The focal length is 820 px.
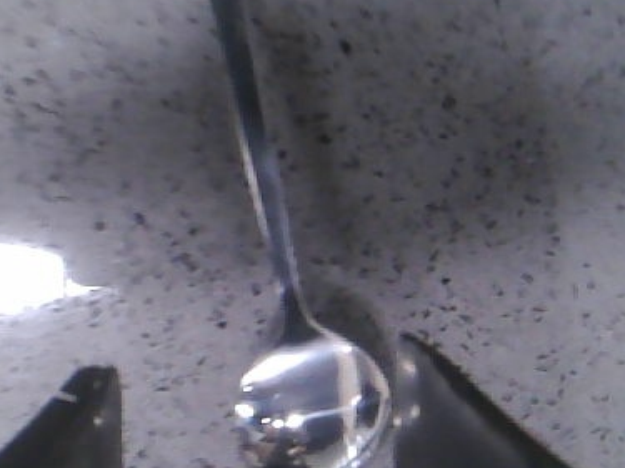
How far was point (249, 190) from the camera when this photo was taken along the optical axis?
186mm

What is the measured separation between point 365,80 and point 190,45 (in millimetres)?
40

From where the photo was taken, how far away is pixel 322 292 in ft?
0.64

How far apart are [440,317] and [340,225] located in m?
0.03

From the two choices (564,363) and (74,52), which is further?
(564,363)

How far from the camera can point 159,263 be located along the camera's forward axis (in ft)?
0.61

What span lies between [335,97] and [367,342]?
59 millimetres

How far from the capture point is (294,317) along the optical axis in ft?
0.63

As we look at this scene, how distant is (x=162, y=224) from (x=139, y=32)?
0.140 feet

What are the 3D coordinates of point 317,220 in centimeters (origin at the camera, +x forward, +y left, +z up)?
(19.0, -0.1, 0.3)

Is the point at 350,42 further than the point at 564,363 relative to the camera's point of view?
No

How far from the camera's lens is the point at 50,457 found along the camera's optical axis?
8.6 centimetres

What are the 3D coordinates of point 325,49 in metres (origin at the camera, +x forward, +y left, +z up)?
(0.182, -0.003, 0.041)

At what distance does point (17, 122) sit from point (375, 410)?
0.347ft

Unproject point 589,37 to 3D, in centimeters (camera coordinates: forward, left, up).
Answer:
(19.3, -6.3, 4.5)

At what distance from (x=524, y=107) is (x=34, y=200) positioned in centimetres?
11.4

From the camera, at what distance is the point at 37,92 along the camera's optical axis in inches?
6.78

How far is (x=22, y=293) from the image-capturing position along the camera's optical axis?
18.1cm

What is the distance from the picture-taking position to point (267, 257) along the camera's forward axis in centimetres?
19.0

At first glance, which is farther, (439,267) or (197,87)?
(439,267)

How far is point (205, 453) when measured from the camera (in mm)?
198
